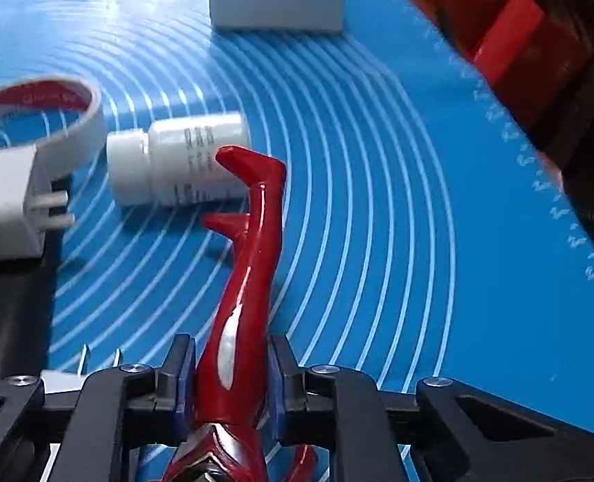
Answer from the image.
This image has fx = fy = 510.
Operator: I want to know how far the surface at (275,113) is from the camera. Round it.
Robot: 28 cm
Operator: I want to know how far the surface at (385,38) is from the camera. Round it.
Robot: 34 cm
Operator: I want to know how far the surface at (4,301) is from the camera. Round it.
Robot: 17 cm
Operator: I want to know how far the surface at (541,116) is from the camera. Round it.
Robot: 77 cm
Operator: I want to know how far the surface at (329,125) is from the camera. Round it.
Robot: 27 cm
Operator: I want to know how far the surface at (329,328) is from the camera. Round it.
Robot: 20 cm
